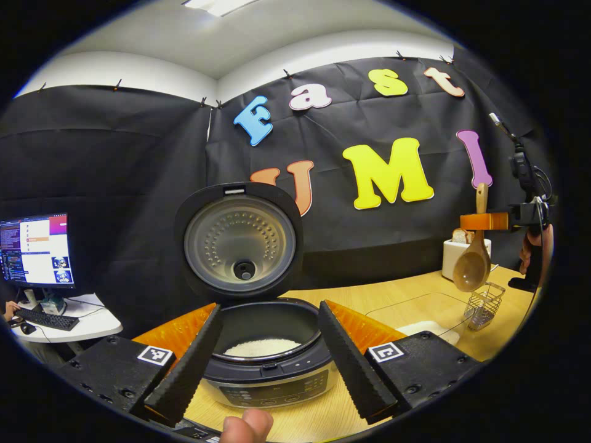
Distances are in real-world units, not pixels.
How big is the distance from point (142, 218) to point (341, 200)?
91.7 cm

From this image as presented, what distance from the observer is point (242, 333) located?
1.063ft

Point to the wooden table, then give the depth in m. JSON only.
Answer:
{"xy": [359, 298], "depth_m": 0.620}

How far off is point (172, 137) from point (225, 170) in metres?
0.392

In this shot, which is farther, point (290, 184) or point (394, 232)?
point (290, 184)

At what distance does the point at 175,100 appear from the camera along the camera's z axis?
2.650 ft

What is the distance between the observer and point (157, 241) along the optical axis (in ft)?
2.535

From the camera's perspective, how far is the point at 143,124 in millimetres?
659

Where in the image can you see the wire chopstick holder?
(484, 304)

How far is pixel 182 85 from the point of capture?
1.184 meters

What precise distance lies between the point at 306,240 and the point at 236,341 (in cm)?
57.2

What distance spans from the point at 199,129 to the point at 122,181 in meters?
0.622

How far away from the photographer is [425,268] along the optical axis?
27.12 inches

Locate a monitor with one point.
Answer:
(36, 249)

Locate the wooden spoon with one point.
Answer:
(470, 267)

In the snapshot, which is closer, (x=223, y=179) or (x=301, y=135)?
(x=301, y=135)

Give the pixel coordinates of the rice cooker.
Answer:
[273,375]

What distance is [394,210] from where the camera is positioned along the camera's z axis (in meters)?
0.697

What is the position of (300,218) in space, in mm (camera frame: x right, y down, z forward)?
(8, -5, 338)

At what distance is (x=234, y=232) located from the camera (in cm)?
32.8

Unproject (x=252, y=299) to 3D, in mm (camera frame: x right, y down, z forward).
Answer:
(-81, 176, 350)

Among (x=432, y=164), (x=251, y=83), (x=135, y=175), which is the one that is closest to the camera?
(x=432, y=164)
